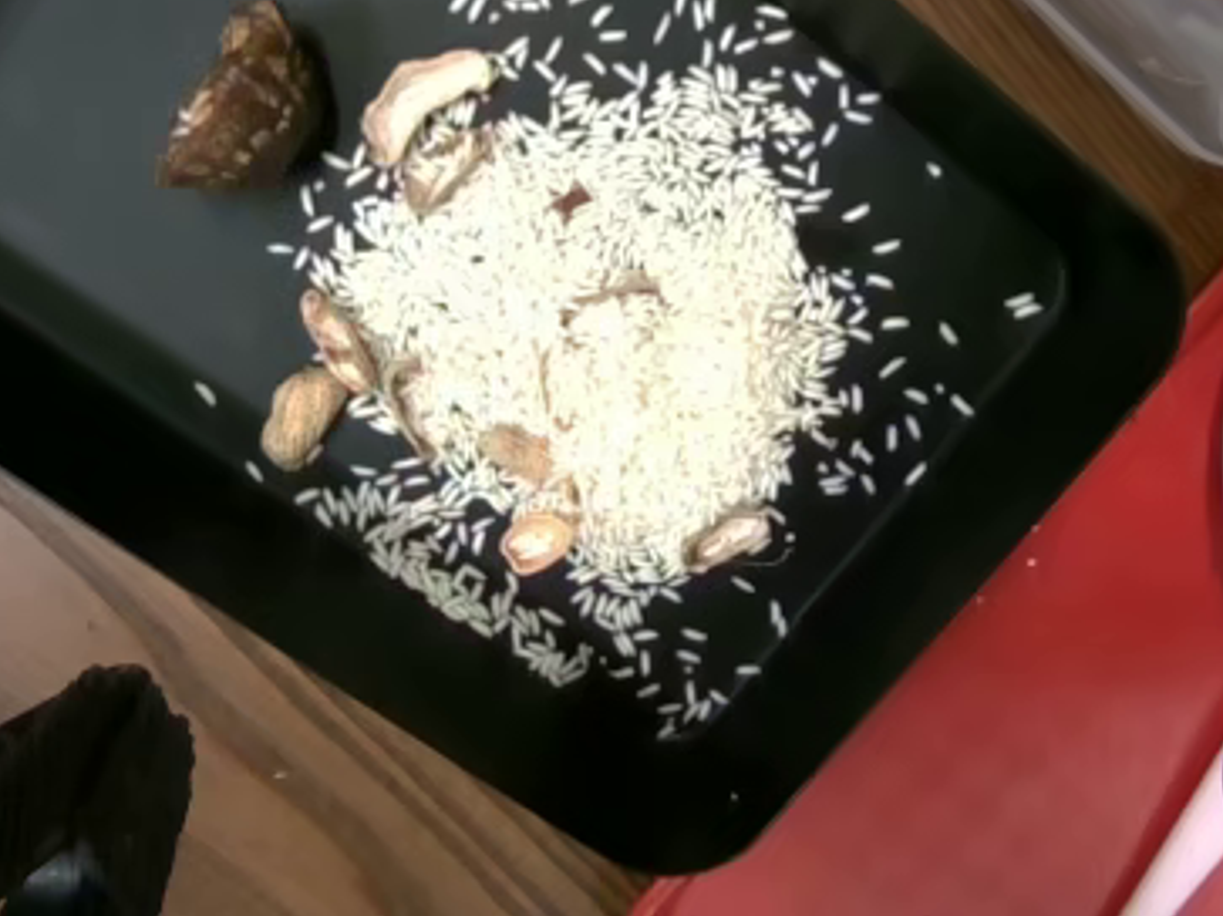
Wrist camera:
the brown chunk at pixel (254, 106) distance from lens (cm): 22
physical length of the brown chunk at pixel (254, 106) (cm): 4
